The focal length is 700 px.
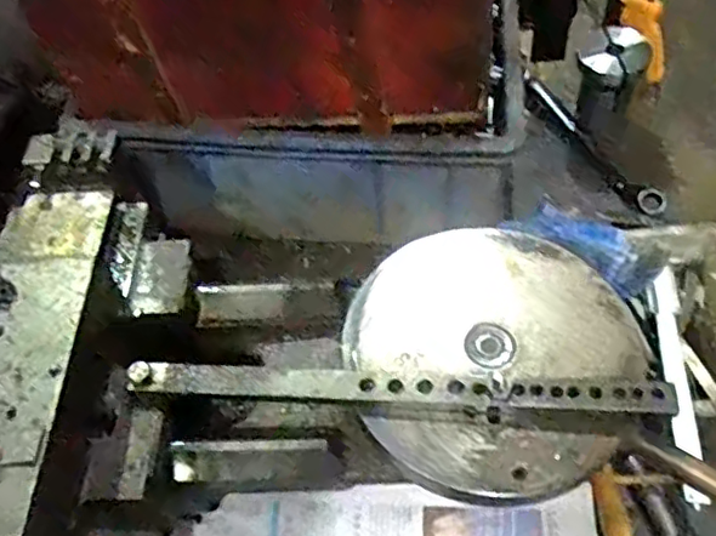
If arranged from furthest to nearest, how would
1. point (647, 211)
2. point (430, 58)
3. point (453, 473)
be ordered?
point (647, 211)
point (430, 58)
point (453, 473)

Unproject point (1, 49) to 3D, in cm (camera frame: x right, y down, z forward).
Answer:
(-34.0, -20.9, 67.4)

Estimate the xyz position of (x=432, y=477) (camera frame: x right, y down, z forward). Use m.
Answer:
(0.045, 0.125, 0.422)

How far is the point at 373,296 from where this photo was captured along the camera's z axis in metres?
0.487

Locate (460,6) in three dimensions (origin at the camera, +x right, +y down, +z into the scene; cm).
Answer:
(7.3, -18.6, 50.2)

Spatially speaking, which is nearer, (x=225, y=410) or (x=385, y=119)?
(x=225, y=410)

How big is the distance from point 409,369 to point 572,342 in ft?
0.361

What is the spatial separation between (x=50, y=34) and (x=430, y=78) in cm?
34.0

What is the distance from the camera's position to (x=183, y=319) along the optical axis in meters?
0.509

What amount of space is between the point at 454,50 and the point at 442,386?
10.04 inches

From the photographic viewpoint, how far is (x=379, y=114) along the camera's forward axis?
0.580 metres

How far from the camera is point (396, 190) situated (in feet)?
2.163

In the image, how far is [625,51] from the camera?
0.689 meters

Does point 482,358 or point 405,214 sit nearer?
point 482,358

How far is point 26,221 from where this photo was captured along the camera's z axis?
1.762 feet

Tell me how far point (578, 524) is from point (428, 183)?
0.316 meters

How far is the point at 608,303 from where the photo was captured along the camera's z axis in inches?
18.67

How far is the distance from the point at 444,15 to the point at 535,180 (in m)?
0.264

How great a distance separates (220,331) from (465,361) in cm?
18.4

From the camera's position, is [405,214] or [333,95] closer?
[333,95]

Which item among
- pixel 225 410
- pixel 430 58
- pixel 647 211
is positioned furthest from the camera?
pixel 647 211

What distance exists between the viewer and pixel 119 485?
42.2 centimetres

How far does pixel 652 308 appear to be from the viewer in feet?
1.915
